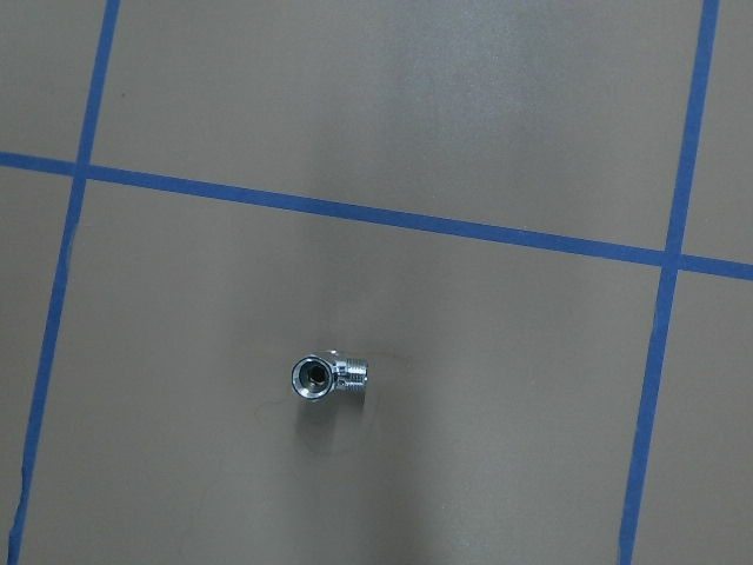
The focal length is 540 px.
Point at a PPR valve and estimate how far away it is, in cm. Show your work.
Location: (322, 371)
Edges: (292, 380), (368, 367)
Apparent span = √((368 − 292)² + (380 − 367)²) = 77 px
Real span ≈ 4.6 cm
Depth = focal length × real span / apparent span = 540 × 4.6 / 77 = 32.3 cm
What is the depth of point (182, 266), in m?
0.375
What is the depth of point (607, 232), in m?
0.350
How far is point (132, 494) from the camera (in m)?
0.373
